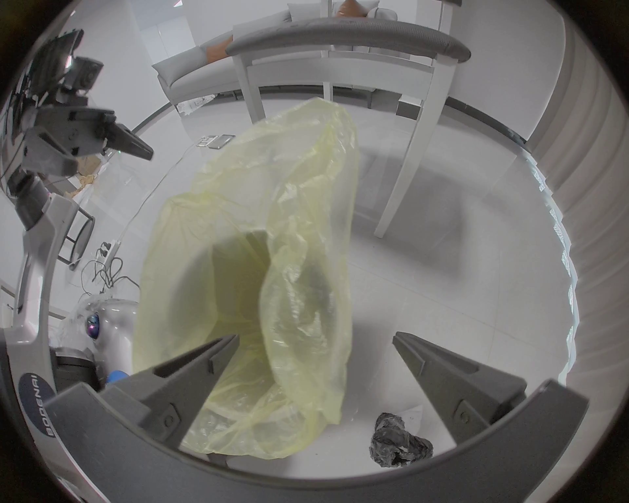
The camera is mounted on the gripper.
(1) I need the depth offset of the spot at pixel (231, 104) relative to the spot at pixel (376, 219), please. No need to be exact. Reply in plain English.
Solution: Something like 649mm.
(2) Compared with the spot at pixel (376, 303), is the spot at pixel (305, 99) closer to the camera? Reply YES or NO.
Solution: NO
(3) Give me the depth of the spot at pixel (438, 224). No need to be exact. Reply in plain English.
Solution: About 462mm.
